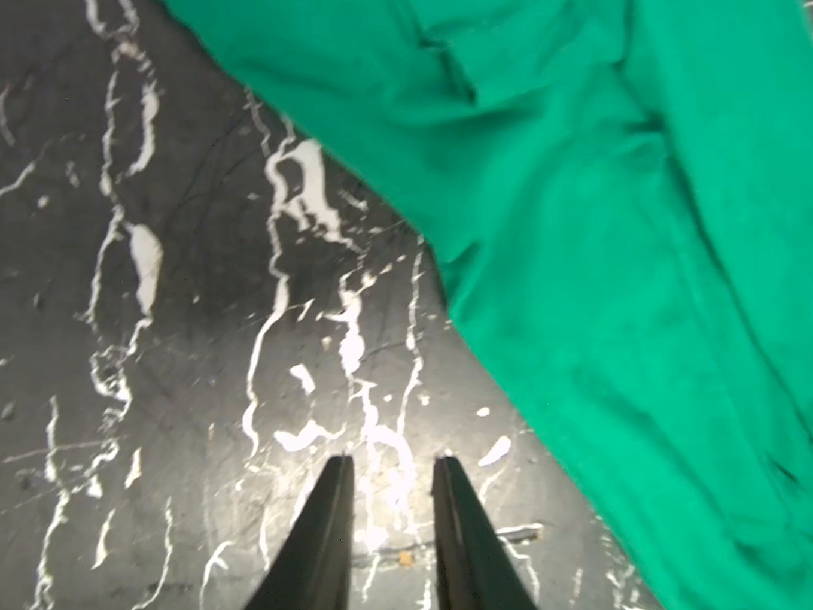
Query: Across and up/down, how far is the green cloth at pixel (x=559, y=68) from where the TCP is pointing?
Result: right: 6.2 centimetres, then up: 7.7 centimetres
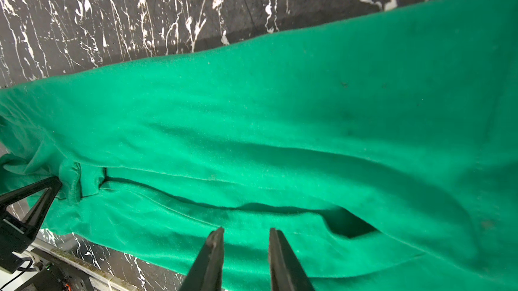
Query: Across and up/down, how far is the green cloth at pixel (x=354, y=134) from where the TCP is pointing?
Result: right: 6.7 centimetres, then up: 2.9 centimetres
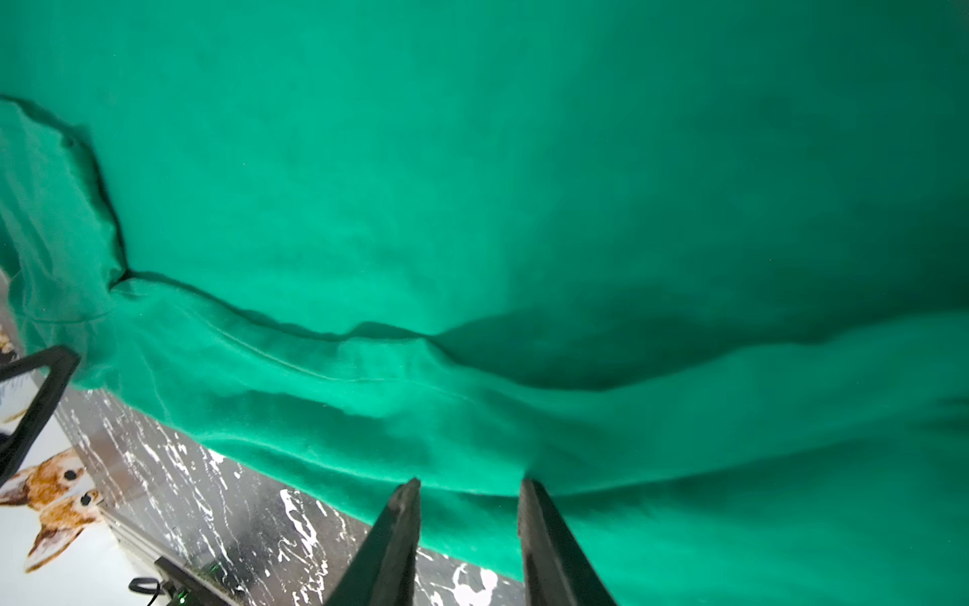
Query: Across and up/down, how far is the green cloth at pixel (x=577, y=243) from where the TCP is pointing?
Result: right: 2.5 centimetres, then up: 6.4 centimetres
